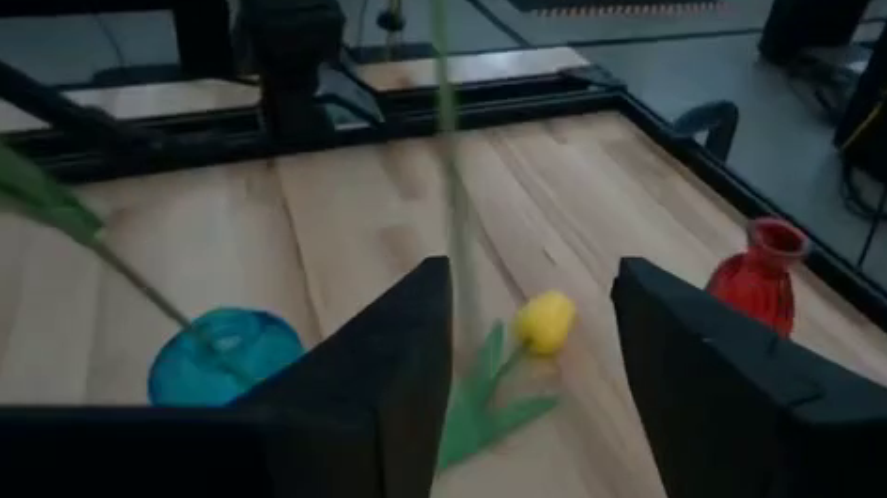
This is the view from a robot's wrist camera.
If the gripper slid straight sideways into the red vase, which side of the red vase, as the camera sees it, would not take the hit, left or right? right
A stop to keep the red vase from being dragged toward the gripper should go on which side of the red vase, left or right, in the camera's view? left
